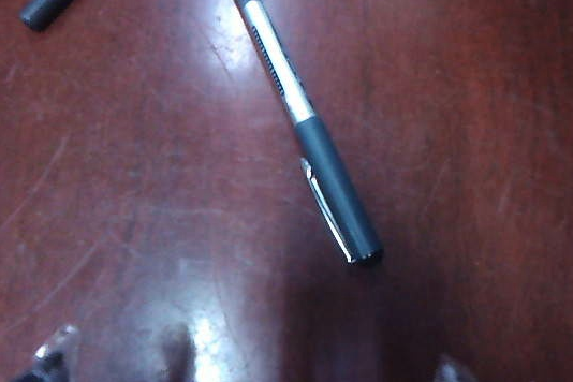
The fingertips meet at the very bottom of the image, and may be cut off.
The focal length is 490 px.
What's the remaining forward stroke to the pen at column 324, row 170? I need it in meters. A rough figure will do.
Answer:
0.10
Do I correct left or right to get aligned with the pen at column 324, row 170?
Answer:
right
